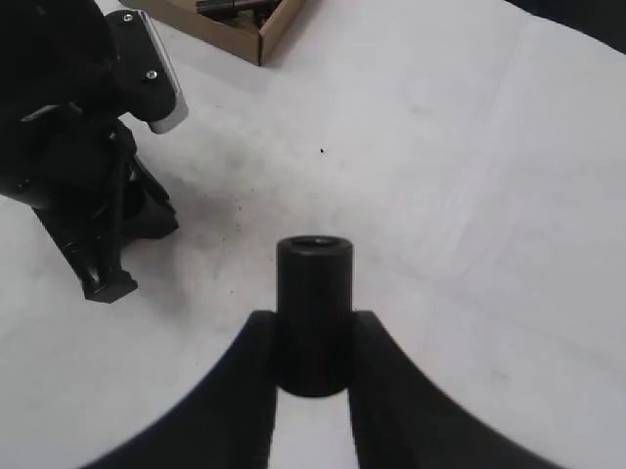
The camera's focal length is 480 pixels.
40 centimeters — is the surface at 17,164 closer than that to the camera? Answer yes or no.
yes
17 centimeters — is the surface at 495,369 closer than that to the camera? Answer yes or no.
no
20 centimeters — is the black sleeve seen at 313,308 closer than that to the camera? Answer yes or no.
yes
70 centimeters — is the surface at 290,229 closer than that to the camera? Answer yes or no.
yes
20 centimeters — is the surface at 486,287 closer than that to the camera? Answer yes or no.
no
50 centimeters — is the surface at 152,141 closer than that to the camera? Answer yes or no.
yes
